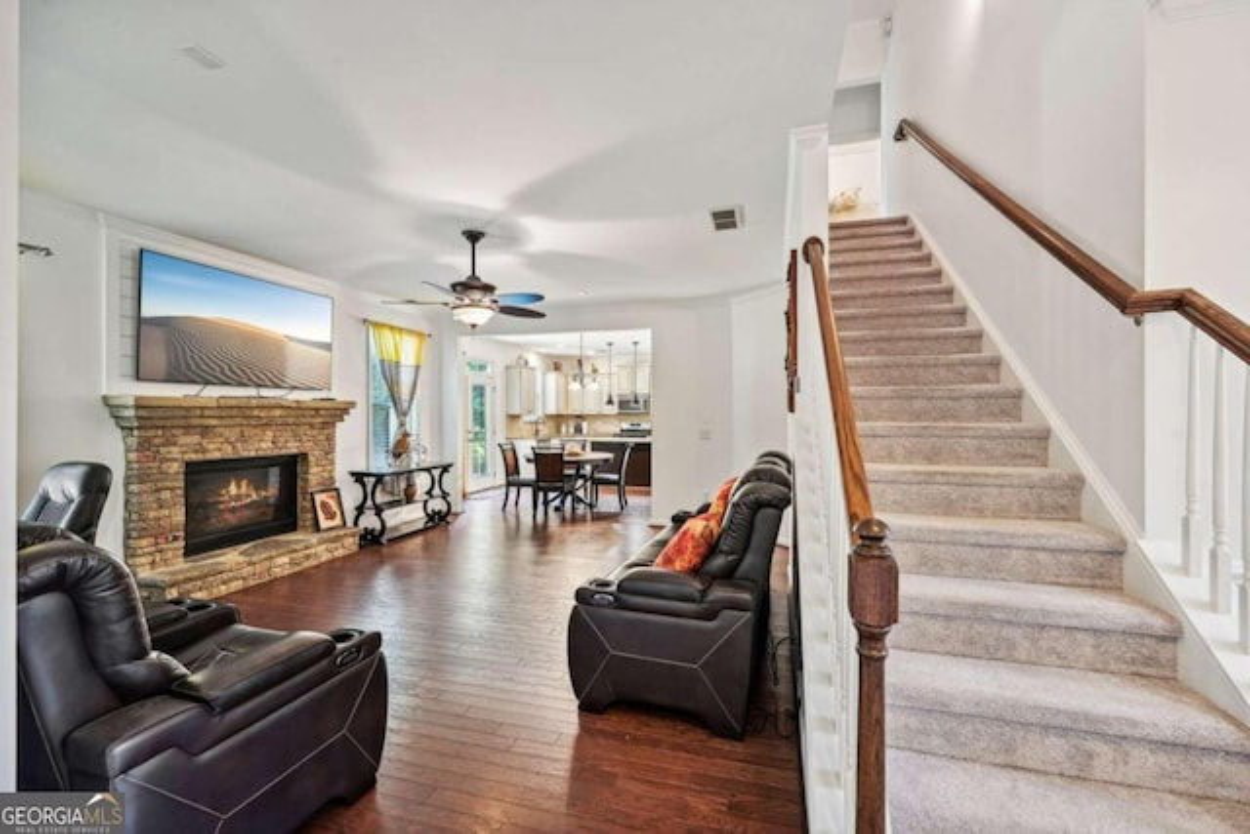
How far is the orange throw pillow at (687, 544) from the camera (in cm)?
261.1
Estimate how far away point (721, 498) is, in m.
3.131
